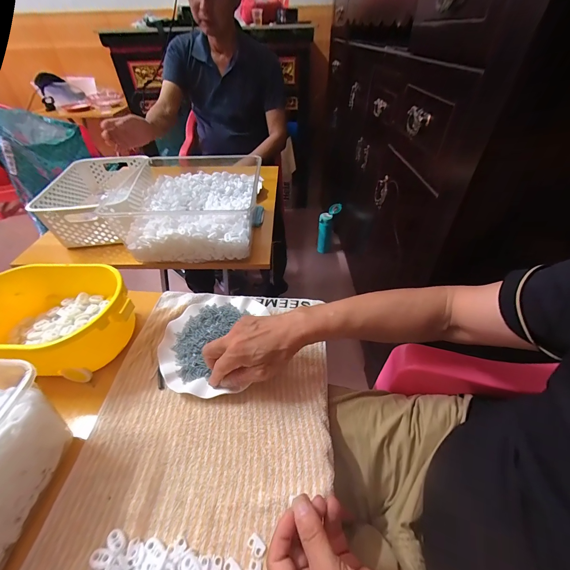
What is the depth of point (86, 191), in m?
0.686
